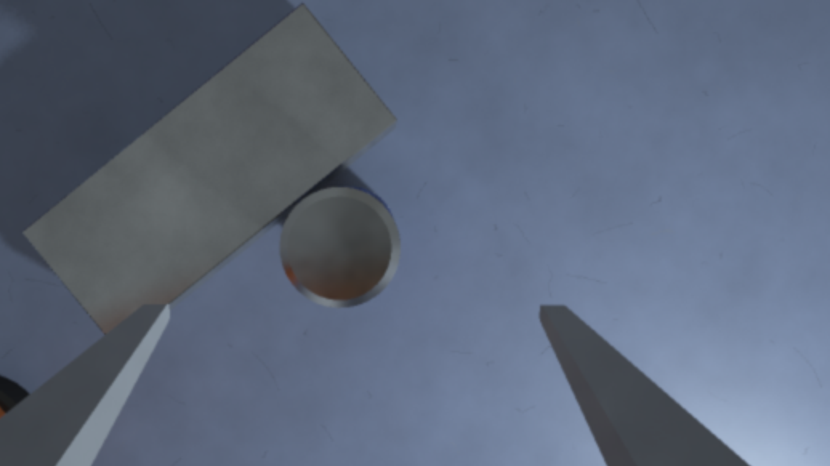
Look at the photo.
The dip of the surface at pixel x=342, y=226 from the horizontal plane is 0 degrees.
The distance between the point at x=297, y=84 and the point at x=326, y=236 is 11.3cm.
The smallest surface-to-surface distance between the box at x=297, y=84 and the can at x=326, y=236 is 0.6cm.
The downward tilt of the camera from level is 85 degrees.
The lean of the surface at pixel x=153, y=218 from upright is 90 degrees.
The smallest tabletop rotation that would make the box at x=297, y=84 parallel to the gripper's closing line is 39 degrees.
